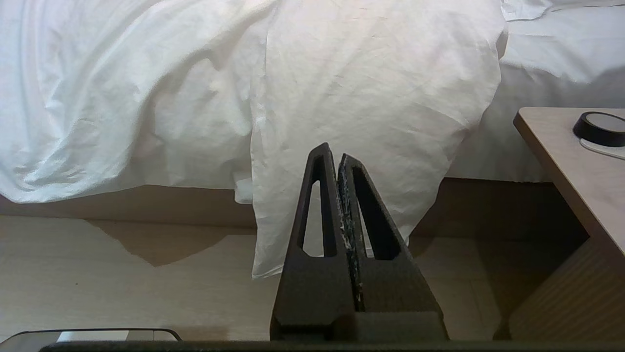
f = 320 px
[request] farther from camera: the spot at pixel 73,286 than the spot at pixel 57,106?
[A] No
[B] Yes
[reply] [B]
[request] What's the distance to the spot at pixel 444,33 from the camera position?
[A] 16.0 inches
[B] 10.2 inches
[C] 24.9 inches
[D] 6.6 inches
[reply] [A]
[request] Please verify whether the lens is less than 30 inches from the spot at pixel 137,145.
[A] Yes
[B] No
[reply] [A]
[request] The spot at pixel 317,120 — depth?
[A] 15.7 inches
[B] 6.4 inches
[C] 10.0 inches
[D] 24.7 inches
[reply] [A]
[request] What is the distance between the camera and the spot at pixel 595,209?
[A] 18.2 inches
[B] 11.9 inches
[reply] [B]
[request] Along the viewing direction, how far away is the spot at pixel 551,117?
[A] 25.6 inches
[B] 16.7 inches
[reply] [B]
